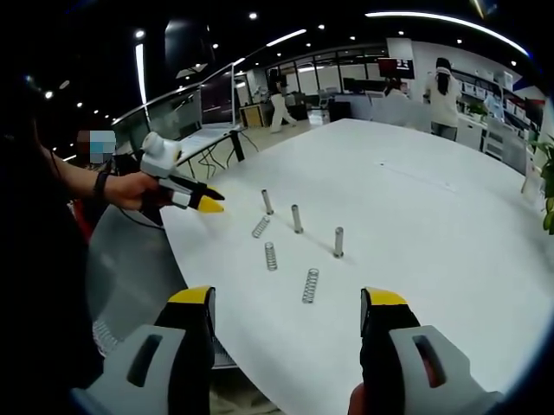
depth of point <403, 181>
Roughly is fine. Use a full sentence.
In camera coordinates, point <403, 181> has a depth of 411 millimeters.
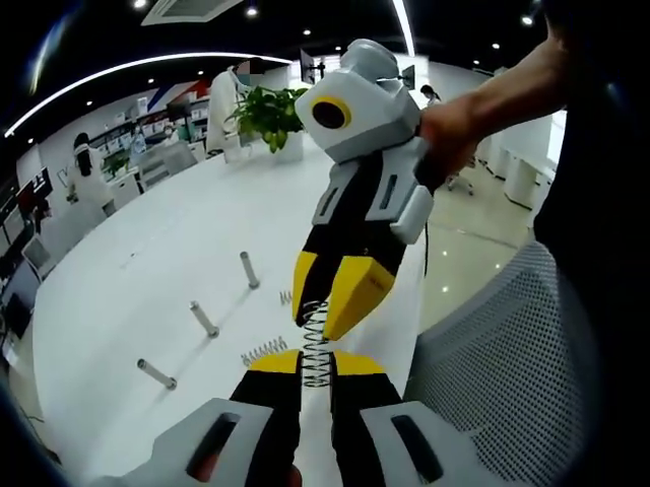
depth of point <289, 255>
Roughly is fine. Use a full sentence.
In camera coordinates, point <289, 255> has a depth of 346 millimeters.
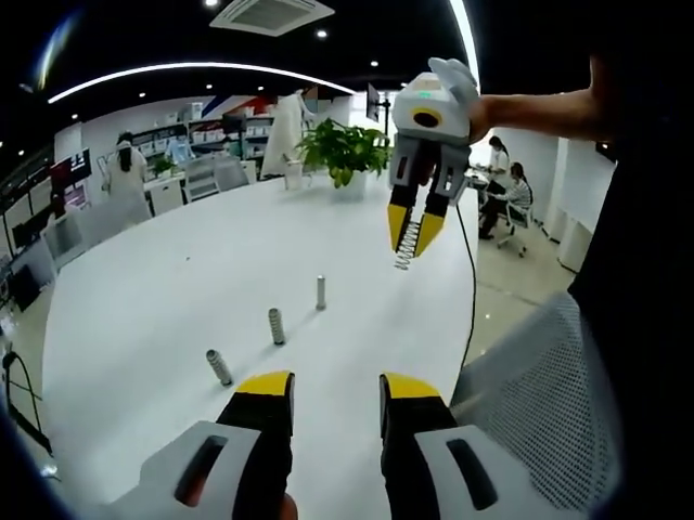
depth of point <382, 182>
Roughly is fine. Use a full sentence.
In camera coordinates, point <382, 182> has a depth of 1316 millimeters.
